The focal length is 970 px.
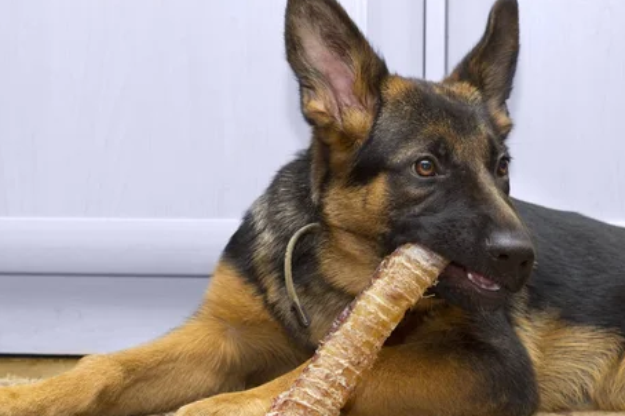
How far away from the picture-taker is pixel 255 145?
346 centimetres

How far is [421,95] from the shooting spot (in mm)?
2433

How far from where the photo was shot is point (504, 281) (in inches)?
82.4

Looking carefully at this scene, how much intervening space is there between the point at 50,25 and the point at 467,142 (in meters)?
1.75

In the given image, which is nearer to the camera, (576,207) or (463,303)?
(463,303)

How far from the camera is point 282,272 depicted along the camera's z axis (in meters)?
2.49

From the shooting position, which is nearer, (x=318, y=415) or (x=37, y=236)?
(x=318, y=415)

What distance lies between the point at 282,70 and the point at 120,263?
89cm

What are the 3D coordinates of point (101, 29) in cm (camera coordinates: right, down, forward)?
(-74, -62, 340)

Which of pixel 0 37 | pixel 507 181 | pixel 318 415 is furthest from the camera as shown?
pixel 0 37

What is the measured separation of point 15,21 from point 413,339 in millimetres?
1899

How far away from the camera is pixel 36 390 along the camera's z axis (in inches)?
83.3

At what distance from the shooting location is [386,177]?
230cm

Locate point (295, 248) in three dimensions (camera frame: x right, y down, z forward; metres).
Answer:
(-0.04, 0.10, 2.50)

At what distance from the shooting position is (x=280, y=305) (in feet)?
8.11

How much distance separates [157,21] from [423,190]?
5.07ft

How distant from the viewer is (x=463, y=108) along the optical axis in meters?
2.42

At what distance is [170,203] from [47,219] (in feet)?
1.43

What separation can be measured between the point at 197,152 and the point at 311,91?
1.08 metres

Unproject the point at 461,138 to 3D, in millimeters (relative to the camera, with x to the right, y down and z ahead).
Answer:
(355, -165, 2315)

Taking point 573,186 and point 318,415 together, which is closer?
point 318,415

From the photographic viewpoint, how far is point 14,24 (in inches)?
134

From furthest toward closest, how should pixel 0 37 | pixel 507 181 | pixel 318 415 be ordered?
pixel 0 37 > pixel 507 181 > pixel 318 415
